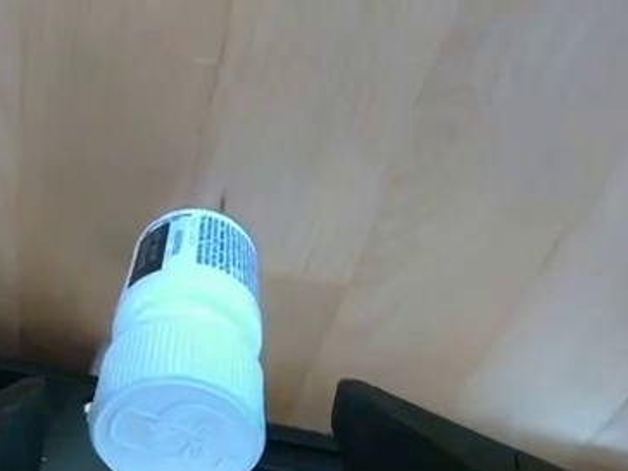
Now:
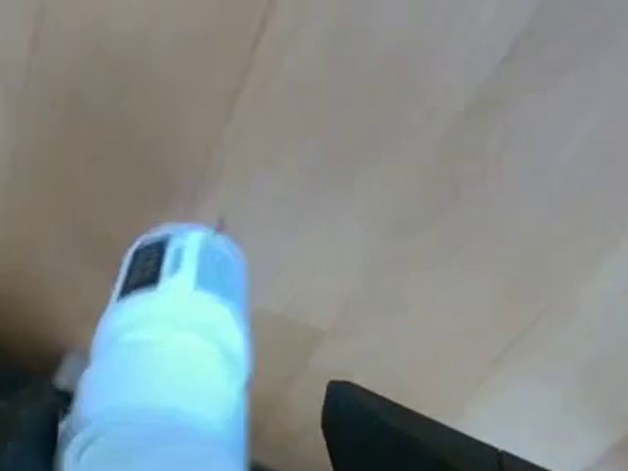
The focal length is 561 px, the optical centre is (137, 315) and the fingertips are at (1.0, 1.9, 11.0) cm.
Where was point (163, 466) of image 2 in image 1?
[184, 431]
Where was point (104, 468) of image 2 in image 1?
[131, 439]
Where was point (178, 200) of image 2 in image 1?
[179, 187]
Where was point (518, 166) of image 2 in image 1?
[505, 96]
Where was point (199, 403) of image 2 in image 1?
[206, 367]
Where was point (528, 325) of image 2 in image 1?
[546, 252]
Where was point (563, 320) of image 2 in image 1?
[580, 243]
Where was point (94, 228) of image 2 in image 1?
[105, 225]
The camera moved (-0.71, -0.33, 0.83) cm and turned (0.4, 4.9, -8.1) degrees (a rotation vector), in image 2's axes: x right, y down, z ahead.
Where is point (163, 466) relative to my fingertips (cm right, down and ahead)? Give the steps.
In image 1: (184, 431)
Lens distortion: small
Without the rotation = (184, 431) rotated by (-0.4, -4.9, 8.1) degrees = (119, 437)
Disparity in x = 119 − 163 = -44 px
Pixels from centre = 119 − 137 = -18 px
Depth = (focal length × move right − pixels from centre × move ahead) / disparity = (561 × (-0.71) − (-18) × 0.83) / (-44) = (-398.31 − (-14.94)) / (-44) = -383.37 / (-44) = 8.7 cm
Right of the camera = (x − centre x) × depth / focal length = (163 − 137) × 8.7 / 561 = 0.4 cm
Down from the camera = (y − centre y) × depth / focal length = (466 − 315) × 8.7 / 561 = 2.3 cm
From the fingertips = (right, down, depth) − fingertips = (0.4, 2.3, 8.7) − (1.0, 1.9, 11.0) = (-0.6, 0.4, -2.3) cm
Would closing now pinch that exact spot? yes
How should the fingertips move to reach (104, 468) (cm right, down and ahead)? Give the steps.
In image 1: (131, 439)
Lens distortion: small
Without the rotation = (131, 439) rotated by (-0.4, -4.9, 8.1) degrees = (65, 438)
Disparity in x = 65 − 104 = -39 px
Pixels from centre = 65 − 137 = -72 px
Depth = (focal length × move right − pixels from centre × move ahead) / disparity = (561 × (-0.71) − (-72) × 0.83) / (-39) = (-398.31 − (-59.76)) / (-39) = -338.55 / (-39) = 8.7 cm
Right of the camera = (x − centre x) × depth / focal length = (104 − 137) × 8.7 / 561 = -0.5 cm
Down from the camera = (y − centre y) × depth / focal length = (468 − 315) × 8.7 / 561 = 2.4 cm
From the fingertips = (right, down, depth) − fingertips = (-0.5, 2.4, 8.7) − (1.0, 1.9, 11.0) = (-1.5, 0.5, -2.3) cm
Would closing now pinch that exact spot? yes
